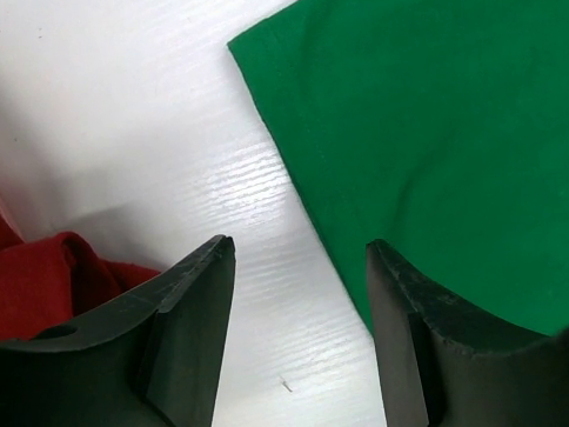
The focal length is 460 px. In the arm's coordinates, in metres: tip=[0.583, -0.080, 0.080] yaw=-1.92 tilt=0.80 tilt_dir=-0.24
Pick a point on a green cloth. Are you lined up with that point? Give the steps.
Green cloth: pixel (472, 99)
Going straight down, the gripper lands at: (318, 218)
Error right in the picture ≈ 0.066 m
Error up in the picture ≈ 0.051 m
Picture right, in the arm's axes = (cos(yaw), sin(yaw)) = (cos(-1.92), sin(-1.92)) = (-0.342, -0.940)
Picture up, in the arm's axes = (-sin(yaw), cos(yaw)) = (0.940, -0.342)
Move = error right · picture right + error up · picture up = 0.066 · (-0.342, -0.940) + 0.051 · (0.940, -0.342) = (0.025, -0.079) m
Target = tip + move = (0.583, -0.080) + (0.025, -0.079) = (0.608, -0.159) m
Distance to move = √(0.025² + (-0.079)²) = 0.083 m
Lined up (within 0.02 m)? 0.083 ≥ 0.02, so no
